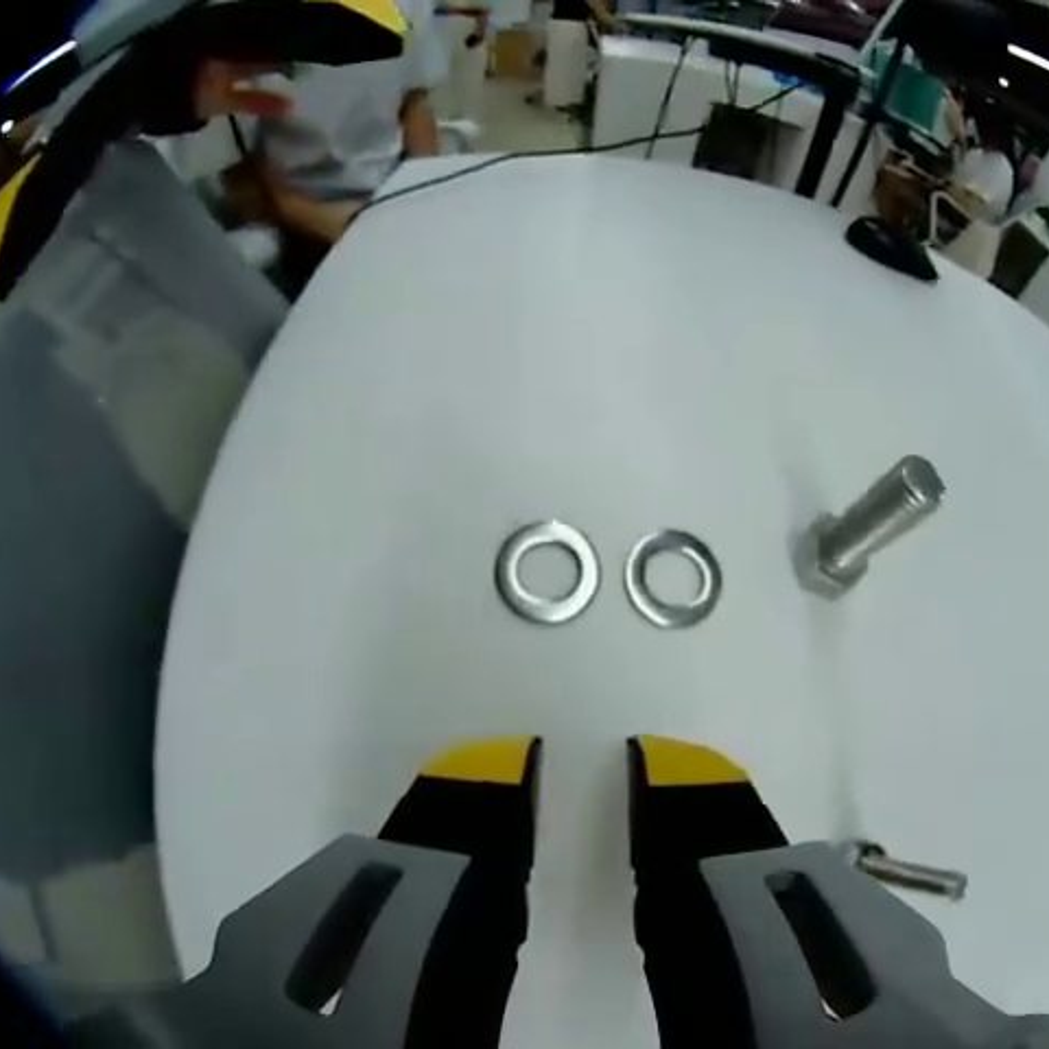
<question>If the gripper is at the image centre, which way, right or left, must it move in the image to get away from the large bolt at (831, 556)?
A: left B: right</question>
<answer>A: left</answer>
<question>To tow the small washer at (549, 534) farther from the large bolt at (831, 556), which way should the robot drag it, right or left?
A: right B: left</question>
<answer>B: left</answer>
